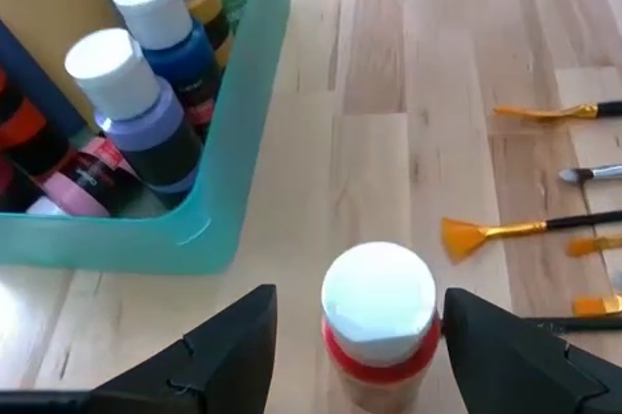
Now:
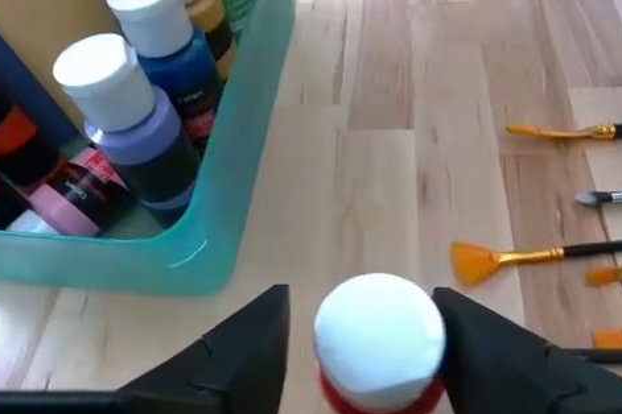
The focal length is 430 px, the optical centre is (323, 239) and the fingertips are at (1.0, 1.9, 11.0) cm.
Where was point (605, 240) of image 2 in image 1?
[586, 213]
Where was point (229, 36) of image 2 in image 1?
[226, 26]
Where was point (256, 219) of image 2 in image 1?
[257, 201]
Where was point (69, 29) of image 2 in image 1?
[77, 25]
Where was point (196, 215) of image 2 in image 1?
[199, 197]
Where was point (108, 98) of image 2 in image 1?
[116, 89]
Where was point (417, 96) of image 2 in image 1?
[409, 81]
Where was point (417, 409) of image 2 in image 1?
[411, 364]
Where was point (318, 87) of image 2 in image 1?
[314, 74]
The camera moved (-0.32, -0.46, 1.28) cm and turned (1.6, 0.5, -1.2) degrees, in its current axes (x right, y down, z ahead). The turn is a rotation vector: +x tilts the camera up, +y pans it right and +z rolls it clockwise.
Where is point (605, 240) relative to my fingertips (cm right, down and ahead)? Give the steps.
In image 1: (586, 213)
Lens distortion: small
Without the rotation = (586, 213) rotated by (-1.6, -0.5, 1.2) degrees = (581, 231)
Shift in x = 581 - 605 = -24 px
Pixels from centre = 581 - 323 = 258 px
Depth = (focal length * move right - pixels from centre * move ahead) / shift = (430 * (-0.32) - 258 * 1.28) / (-24) = (-137.6 - 330.24) / (-24) = -467.84 / (-24) = 19.5 cm
Right of the camera ≈ 13.0 cm
Down from the camera ≈ 0.0 cm
Offset = (right, down, depth) - fingertips = (13.0, 0.0, 19.5) - (1.0, 1.9, 11.0) = (12.0, -1.9, 8.5) cm
Between the fingers? no
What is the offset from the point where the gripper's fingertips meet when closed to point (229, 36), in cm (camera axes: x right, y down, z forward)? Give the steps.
In image 1: (226, 26)
Lens distortion: small
Without the rotation = (226, 26) rotated by (-1.6, -0.5, 1.2) degrees = (228, 38)
Shift in y = 38 - 36 = 2 px, too small to triangulate
Depth by eye ≈ 21.4 cm
Right of the camera = (x - centre x) * depth / focal length = (229 - 323) * 21.4 / 430 = -4.7 cm
Down from the camera = (y - centre y) * depth / focal length = (36 - 239) * 21.4 / 430 = -10.1 cm
Offset = (right, down, depth) - fingertips = (-4.7, -10.1, 21.4) - (1.0, 1.9, 11.0) = (-5.7, -12.0, 10.4) cm
Between the fingers? no
